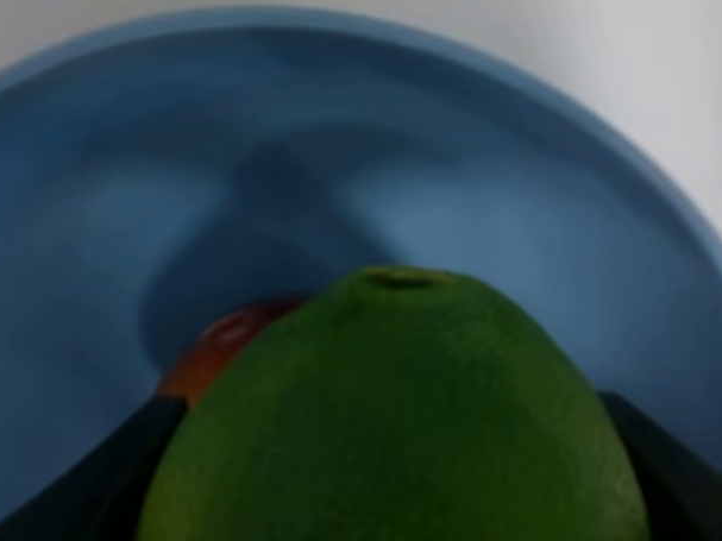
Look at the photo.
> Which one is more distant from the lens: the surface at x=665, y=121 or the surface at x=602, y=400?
surface at x=665, y=121
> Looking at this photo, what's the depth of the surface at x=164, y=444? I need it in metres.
0.102
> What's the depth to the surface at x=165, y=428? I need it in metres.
0.104
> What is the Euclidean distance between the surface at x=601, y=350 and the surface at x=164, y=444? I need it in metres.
0.119
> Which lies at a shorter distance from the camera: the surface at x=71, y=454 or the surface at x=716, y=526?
surface at x=716, y=526
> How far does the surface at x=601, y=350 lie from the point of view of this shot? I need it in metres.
0.182
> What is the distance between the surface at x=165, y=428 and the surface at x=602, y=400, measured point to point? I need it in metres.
0.067
